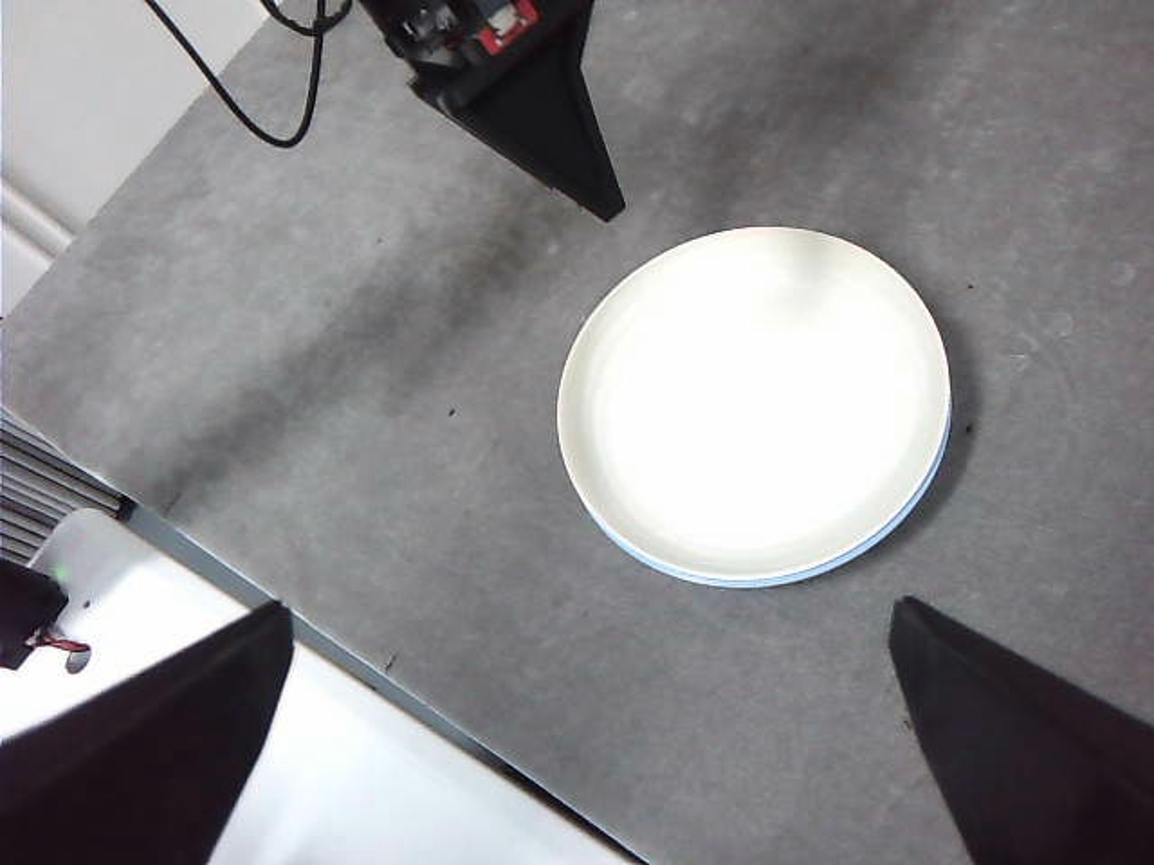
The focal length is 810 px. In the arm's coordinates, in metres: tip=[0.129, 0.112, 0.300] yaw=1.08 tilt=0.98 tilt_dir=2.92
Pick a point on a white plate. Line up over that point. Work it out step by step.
White plate: pixel (754, 395)
Spot straight below the gripper: (829, 830)
Offset right in the image ≈ -0.008 m
Offset up in the image ≈ 0.214 m
Image right, in the arm's axes = (cos(yaw), sin(yaw)) = (cos(1.08), sin(1.08)) = (0.471, 0.882)
Image up, in the arm's axes = (-sin(yaw), cos(yaw)) = (-0.882, 0.471)
Move = offset right · image right + offset up · image up = -0.008 · (0.471, 0.882) + 0.214 · (-0.882, 0.471) = (-0.193, 0.094) m
Target = tip + move = (0.129, 0.112) + (-0.193, 0.094) = (-0.064, 0.206) m
Distance to move = √((-0.193)² + 0.094²) = 0.215 m
Already lined up (within 0.02 m)? 0.215 ≥ 0.02, so no
